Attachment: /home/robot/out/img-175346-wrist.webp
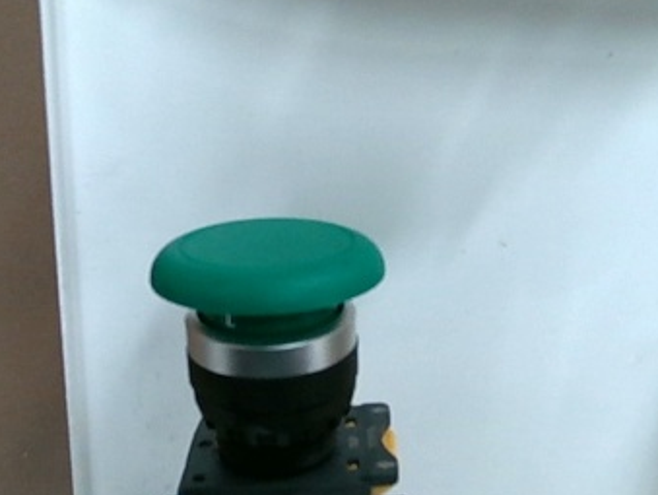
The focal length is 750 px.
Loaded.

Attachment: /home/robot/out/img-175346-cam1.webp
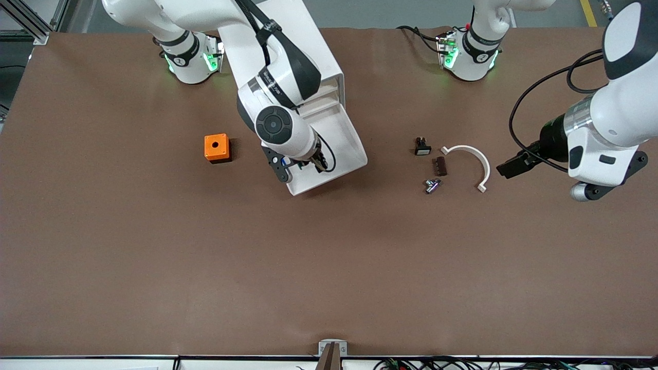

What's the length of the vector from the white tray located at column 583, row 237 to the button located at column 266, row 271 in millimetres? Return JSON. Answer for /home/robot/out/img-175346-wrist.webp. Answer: {"answer_mm": 160}
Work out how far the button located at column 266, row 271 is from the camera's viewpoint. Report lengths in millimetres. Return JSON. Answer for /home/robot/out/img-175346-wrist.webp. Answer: {"answer_mm": 119}
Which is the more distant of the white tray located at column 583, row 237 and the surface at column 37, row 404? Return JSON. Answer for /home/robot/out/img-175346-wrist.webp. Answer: {"answer": "surface at column 37, row 404"}
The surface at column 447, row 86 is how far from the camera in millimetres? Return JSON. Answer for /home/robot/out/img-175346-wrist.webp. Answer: {"answer_mm": 227}
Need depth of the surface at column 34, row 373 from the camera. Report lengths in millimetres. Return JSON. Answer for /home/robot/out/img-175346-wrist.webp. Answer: {"answer_mm": 313}
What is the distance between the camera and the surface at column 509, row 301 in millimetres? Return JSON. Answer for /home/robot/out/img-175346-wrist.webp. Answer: {"answer_mm": 254}
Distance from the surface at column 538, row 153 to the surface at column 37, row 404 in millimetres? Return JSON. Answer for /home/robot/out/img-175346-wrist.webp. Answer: {"answer_mm": 228}
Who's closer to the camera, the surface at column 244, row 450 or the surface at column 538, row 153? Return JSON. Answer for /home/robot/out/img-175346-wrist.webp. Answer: {"answer": "surface at column 244, row 450"}
